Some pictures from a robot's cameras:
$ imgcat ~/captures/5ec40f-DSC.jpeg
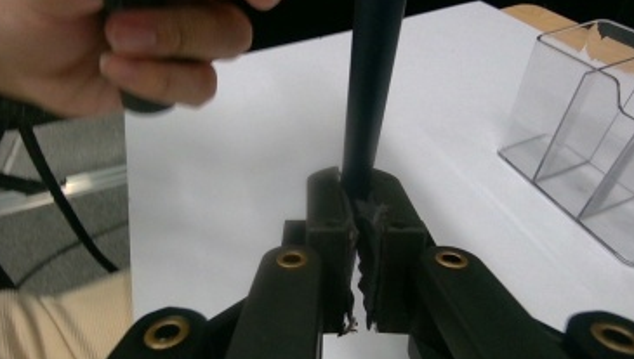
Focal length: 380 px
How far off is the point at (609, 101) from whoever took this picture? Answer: Seen from the camera, the point at (609, 101) lies at a depth of 21.8 cm.
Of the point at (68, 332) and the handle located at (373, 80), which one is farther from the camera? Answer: Between the handle located at (373, 80) and the point at (68, 332), the one lying at greater depth is the point at (68, 332).
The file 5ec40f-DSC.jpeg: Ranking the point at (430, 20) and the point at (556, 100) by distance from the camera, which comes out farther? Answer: Of the point at (430, 20) and the point at (556, 100), the more remote from the camera is the point at (430, 20).
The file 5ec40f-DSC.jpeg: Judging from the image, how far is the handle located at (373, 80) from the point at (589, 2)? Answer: The 3D distance between the handle located at (373, 80) and the point at (589, 2) comes to 156.4 cm.
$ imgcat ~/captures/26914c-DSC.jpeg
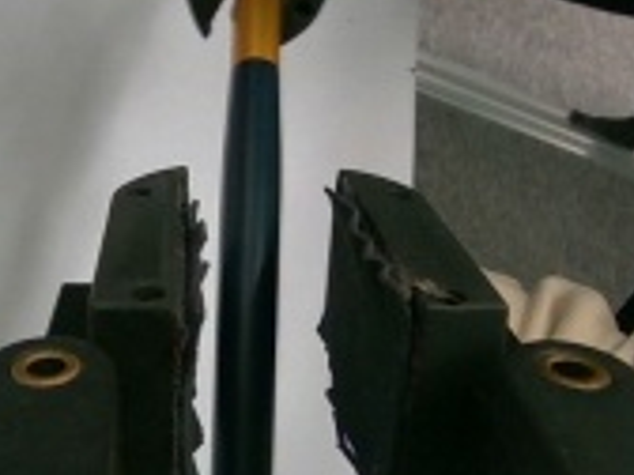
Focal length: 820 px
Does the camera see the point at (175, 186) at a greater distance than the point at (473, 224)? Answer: No.
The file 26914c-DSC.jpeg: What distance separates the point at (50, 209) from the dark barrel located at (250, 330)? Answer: Between the point at (50, 209) and the dark barrel located at (250, 330), the distance is 15.5 cm.
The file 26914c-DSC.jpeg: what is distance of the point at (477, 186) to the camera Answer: In camera coordinates, the point at (477, 186) has a depth of 128.4 cm.
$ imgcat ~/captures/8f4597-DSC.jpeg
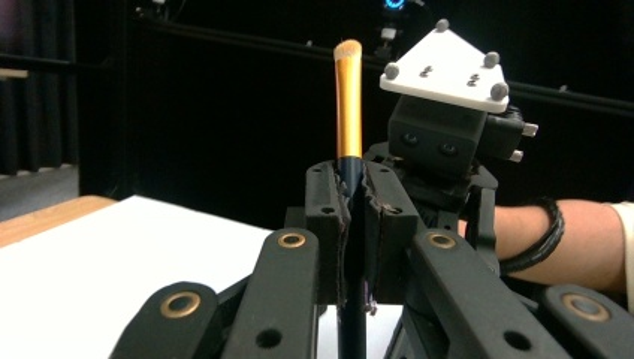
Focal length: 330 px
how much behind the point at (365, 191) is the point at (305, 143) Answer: The camera's distance to the point at (305, 143) is greater than its distance to the point at (365, 191) by 109.7 cm.
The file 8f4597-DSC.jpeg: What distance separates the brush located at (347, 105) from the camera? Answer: In camera coordinates, the brush located at (347, 105) has a depth of 10.5 cm.
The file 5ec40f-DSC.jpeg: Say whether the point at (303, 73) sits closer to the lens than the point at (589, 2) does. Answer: Yes.
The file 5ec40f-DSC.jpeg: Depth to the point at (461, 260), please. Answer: Along the camera's viewing axis, the point at (461, 260) is 7.3 cm out.
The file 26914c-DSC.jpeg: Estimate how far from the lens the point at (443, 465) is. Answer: The distance between the camera and the point at (443, 465) comes out to 8.3 cm.
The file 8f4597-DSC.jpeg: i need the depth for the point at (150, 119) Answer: The estimated depth of the point at (150, 119) from the camera is 134.8 cm.
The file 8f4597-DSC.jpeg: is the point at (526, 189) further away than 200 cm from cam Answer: No.
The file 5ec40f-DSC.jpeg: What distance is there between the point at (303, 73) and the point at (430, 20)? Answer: The actual distance between the point at (303, 73) and the point at (430, 20) is close to 21.2 cm.
